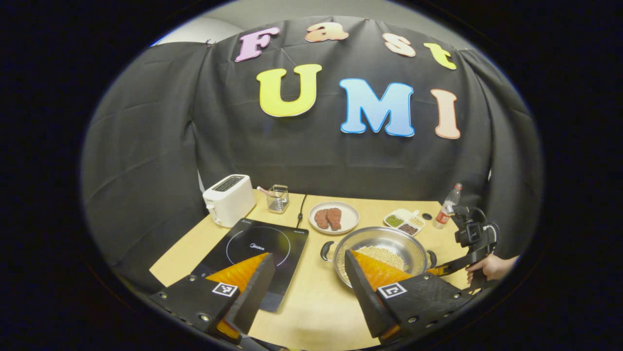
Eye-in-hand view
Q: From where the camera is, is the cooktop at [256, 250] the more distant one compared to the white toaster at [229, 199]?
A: No
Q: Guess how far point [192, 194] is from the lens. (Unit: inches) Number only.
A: 31.0
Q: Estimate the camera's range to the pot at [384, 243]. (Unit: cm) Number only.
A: 45.6
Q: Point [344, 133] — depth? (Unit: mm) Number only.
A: 662
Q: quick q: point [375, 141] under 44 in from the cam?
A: Yes
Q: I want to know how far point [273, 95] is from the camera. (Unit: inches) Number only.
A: 25.0
